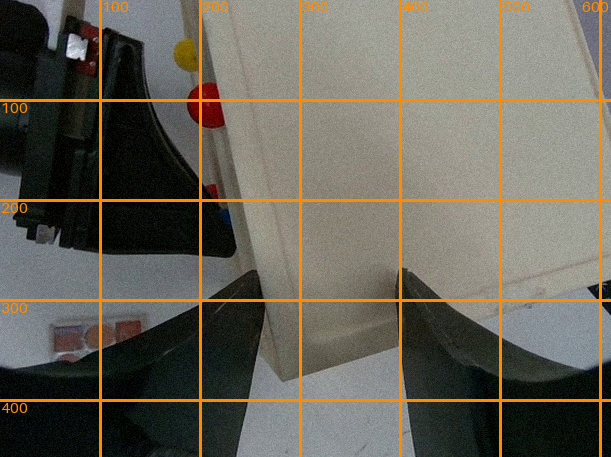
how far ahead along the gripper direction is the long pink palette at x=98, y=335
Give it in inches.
2.4 inches
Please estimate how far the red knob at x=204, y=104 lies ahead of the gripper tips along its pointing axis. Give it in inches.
2.7 inches
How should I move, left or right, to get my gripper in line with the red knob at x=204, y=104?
left
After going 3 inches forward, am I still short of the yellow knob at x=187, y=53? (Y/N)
Y
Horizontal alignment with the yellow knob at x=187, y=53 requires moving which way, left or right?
left
